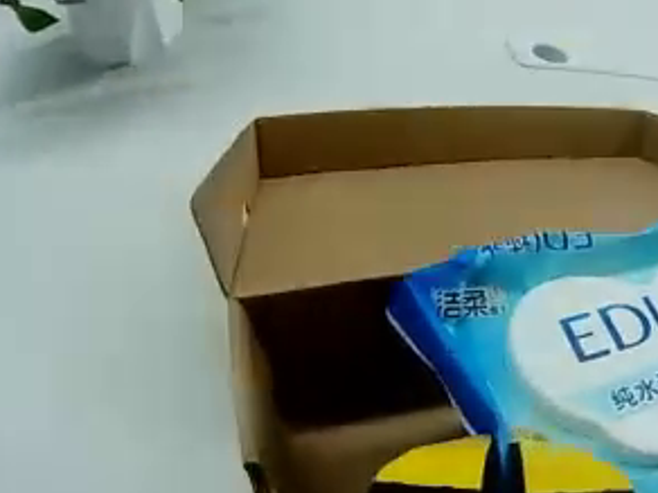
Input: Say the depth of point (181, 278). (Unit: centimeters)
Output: 29.9 centimeters.
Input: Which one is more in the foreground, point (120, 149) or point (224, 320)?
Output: Point (224, 320).
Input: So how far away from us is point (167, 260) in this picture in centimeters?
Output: 30.9 centimeters.
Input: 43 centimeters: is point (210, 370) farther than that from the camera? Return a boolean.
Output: False
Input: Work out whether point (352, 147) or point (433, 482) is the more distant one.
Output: Point (352, 147).
